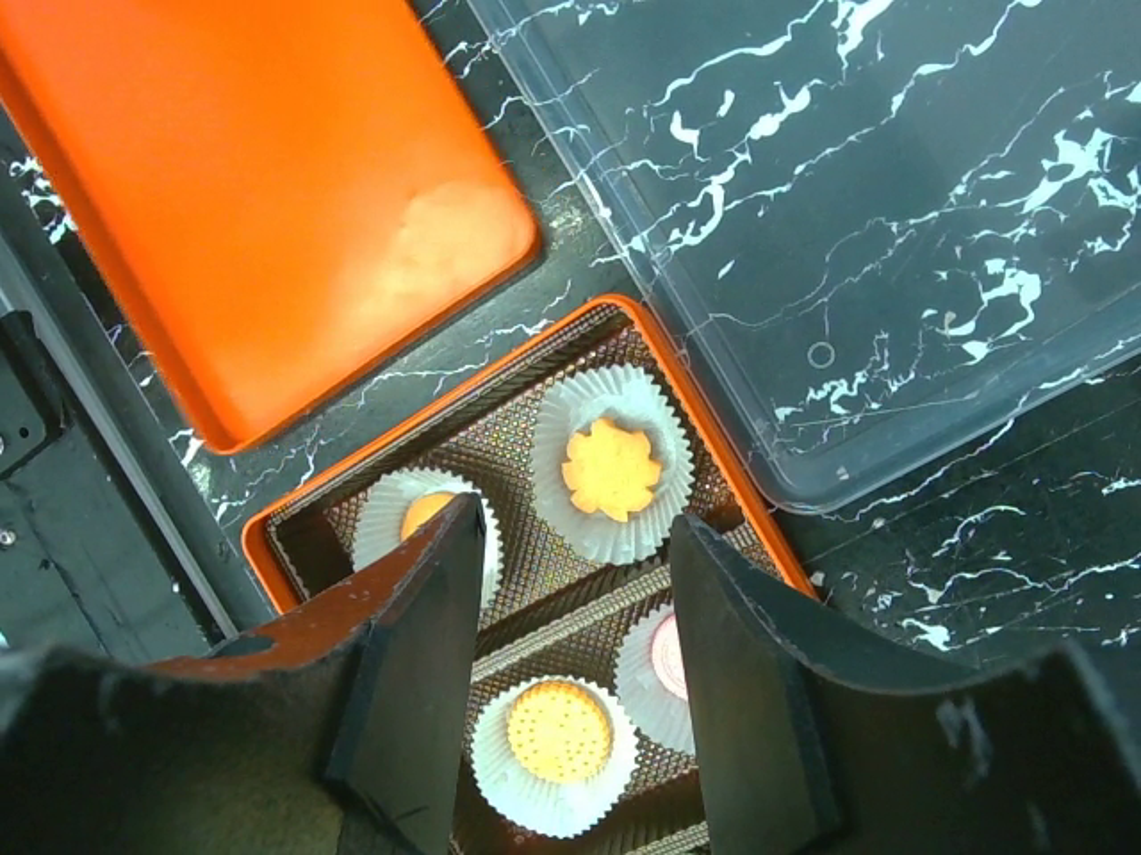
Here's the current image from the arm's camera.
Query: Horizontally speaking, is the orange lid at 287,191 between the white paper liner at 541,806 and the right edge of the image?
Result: no
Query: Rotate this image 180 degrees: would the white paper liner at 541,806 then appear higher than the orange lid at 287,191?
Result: yes
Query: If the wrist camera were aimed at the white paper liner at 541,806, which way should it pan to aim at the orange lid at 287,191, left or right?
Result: left
